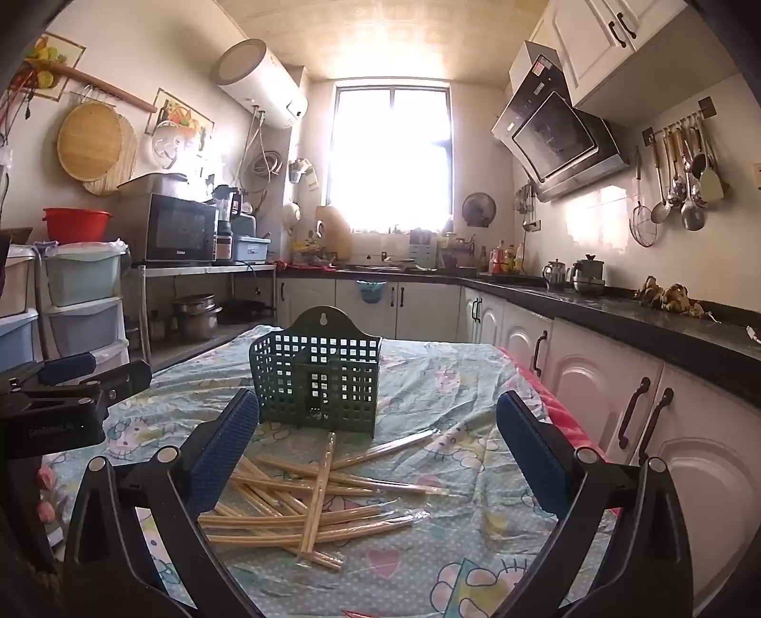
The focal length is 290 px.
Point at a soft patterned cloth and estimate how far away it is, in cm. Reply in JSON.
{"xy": [461, 385], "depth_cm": 54.2}
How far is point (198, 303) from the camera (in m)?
1.175
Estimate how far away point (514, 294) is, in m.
0.895
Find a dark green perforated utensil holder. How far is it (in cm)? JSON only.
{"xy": [315, 370], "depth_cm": 36.6}
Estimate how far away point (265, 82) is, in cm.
135.4
